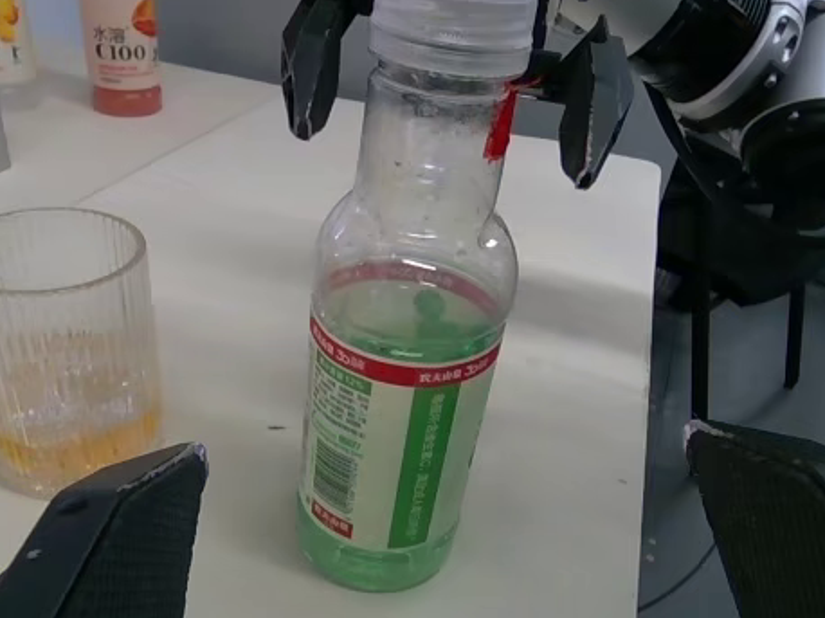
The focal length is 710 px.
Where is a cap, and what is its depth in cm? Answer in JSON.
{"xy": [456, 20], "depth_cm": 16.5}
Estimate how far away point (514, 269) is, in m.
0.22
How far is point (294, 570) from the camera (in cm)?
26.1
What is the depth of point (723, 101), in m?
0.31
